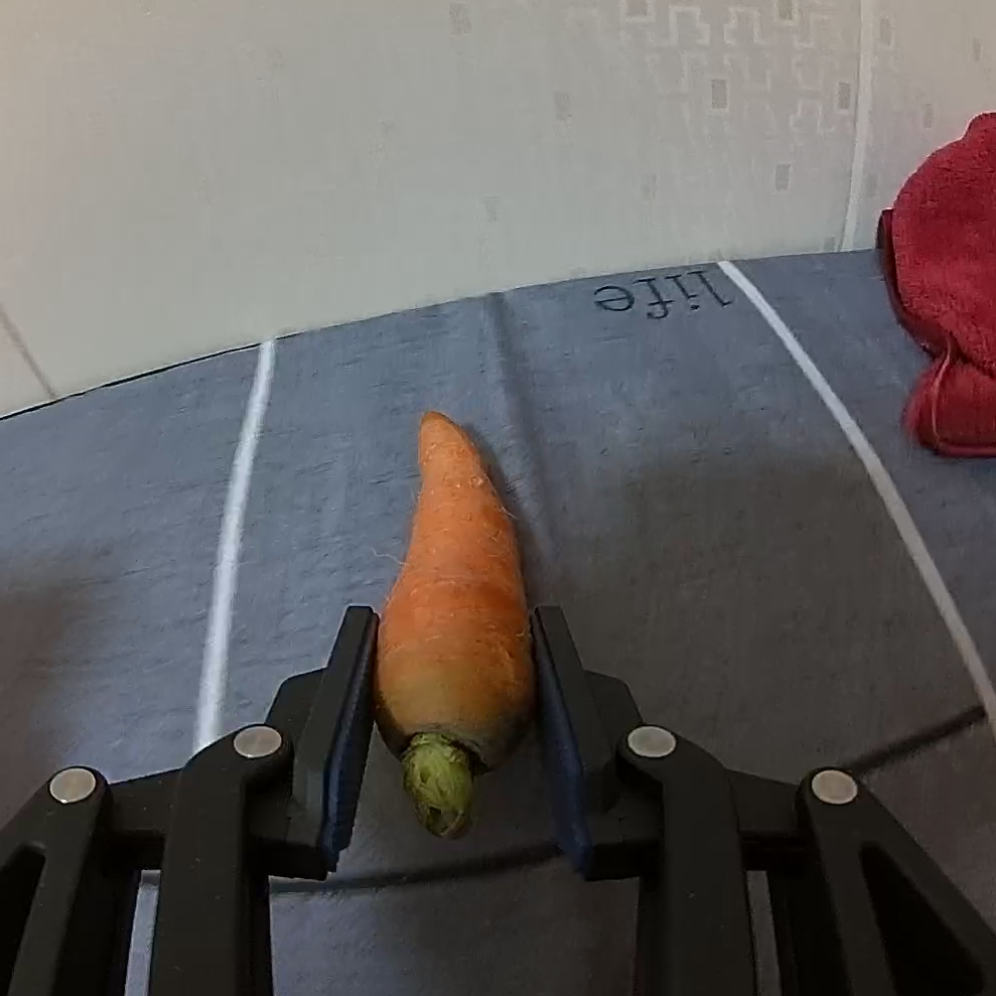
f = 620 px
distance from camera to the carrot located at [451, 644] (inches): 4.0
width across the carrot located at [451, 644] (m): 0.027
